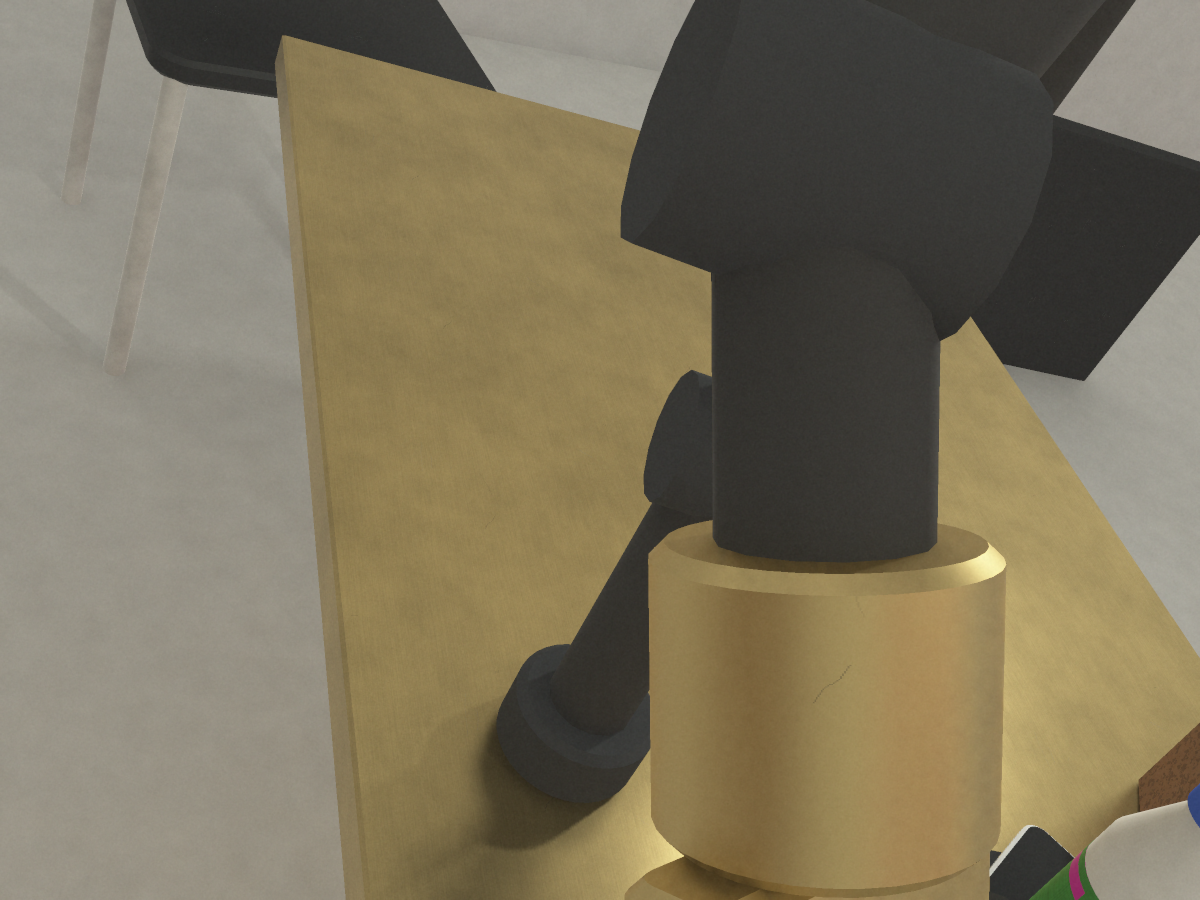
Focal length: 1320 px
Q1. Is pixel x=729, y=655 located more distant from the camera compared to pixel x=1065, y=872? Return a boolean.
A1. False

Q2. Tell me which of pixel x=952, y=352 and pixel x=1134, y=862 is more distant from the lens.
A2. pixel x=952, y=352

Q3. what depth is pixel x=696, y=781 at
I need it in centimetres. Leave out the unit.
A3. 23.1

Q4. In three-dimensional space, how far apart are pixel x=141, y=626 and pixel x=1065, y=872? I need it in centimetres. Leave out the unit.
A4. 111.6

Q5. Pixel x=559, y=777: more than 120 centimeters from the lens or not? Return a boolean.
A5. False

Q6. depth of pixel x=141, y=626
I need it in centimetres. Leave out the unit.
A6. 144.0

